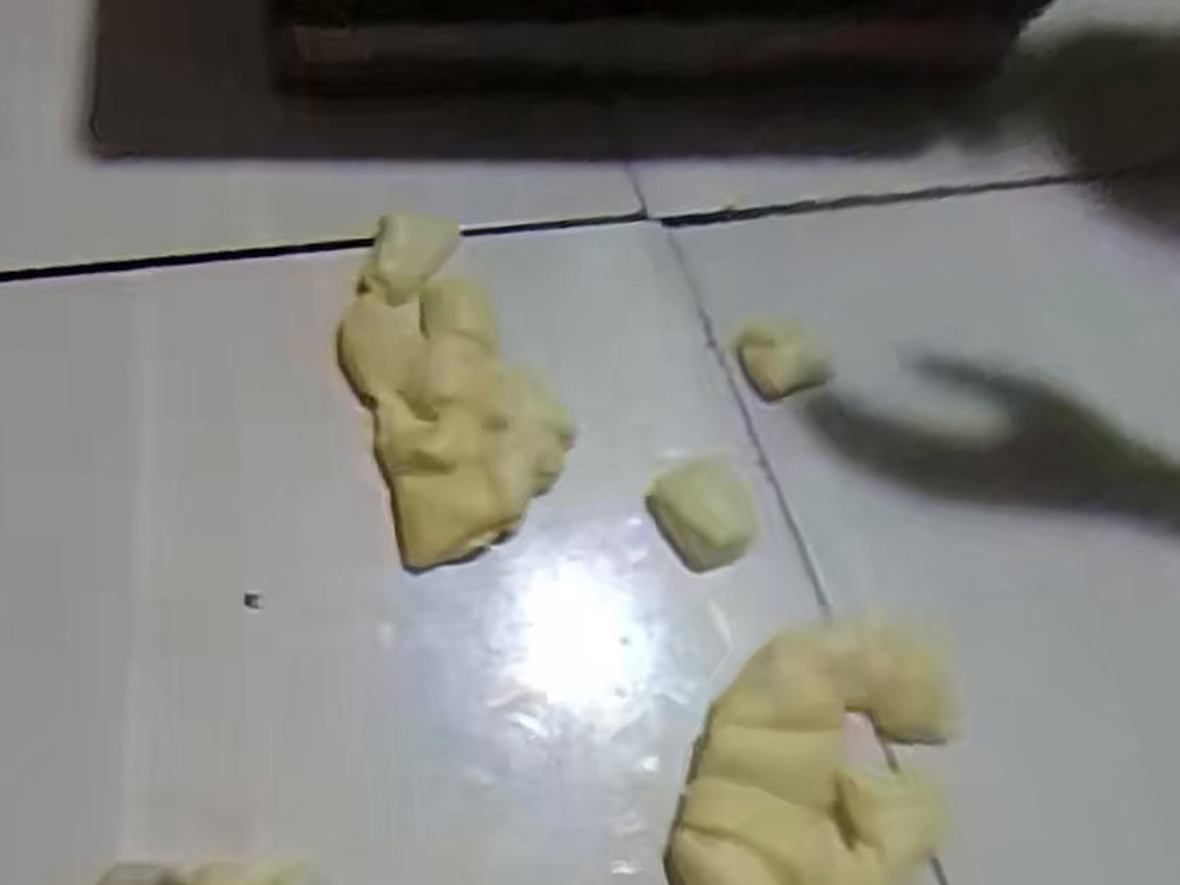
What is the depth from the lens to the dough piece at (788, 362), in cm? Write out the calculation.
Edge pixels: (736, 360), (829, 360)
Actual size across the line of sight ≈ 4.9 cm
Size in the image = 829 − 736 = 93 px
Focal length ≈ 1080 px
Distance from the camera = focal length × actual size / size in the image = 1080 × 4.9 / 93 = 56.9 cm
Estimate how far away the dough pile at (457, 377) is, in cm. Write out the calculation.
Edge pixels: (397, 214), (502, 542)
Actual size across the line of sight ≈ 16.8 cm
Size in the image = √((502 − 397)² + (542 − 214)²) = 344 px
Distance from the camera = focal length × actual size / size in the image = 1080 × 16.8 / 344 = 52.7 cm
